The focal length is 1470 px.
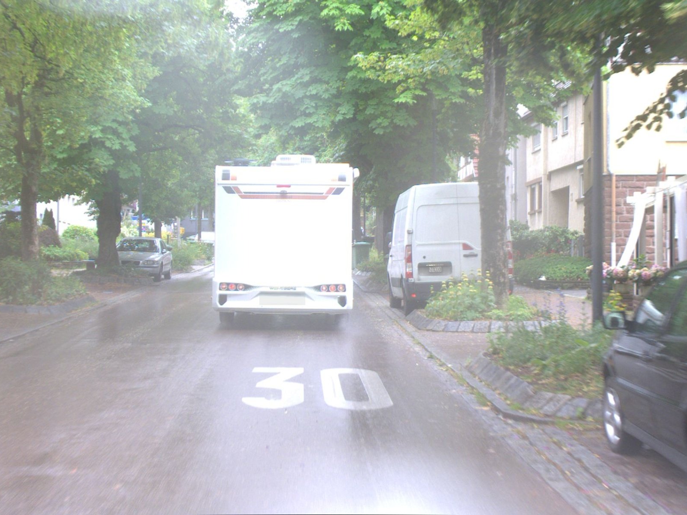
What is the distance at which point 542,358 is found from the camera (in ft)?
49.6

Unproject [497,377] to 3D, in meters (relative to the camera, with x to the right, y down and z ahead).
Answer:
(1.60, 1.25, 15.37)

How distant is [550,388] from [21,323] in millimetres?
13110

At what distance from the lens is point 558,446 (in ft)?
35.7

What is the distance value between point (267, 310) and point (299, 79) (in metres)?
15.0

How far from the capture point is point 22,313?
26.2 m

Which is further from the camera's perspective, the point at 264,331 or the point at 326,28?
the point at 326,28

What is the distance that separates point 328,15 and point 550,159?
82.9ft

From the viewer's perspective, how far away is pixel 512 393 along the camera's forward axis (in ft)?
45.3

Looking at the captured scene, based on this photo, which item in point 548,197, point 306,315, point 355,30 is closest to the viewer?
point 306,315

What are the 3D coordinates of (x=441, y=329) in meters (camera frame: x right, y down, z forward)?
(1.54, 1.13, 23.15)

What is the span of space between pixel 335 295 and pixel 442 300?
3299mm

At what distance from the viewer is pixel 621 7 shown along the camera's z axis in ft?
33.9

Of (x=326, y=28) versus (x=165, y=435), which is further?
(x=326, y=28)

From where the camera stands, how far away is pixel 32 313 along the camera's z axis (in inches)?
1047

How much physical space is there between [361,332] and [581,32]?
12.6 metres

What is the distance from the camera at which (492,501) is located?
8.56 m

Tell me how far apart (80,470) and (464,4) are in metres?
6.74

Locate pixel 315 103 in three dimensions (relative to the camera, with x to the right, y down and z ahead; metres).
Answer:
(-0.68, -3.76, 36.06)

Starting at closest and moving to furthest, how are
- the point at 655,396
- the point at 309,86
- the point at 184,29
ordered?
the point at 655,396
the point at 184,29
the point at 309,86

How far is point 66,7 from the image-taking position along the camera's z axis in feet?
66.3

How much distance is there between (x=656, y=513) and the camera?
27.0ft

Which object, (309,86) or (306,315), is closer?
(306,315)
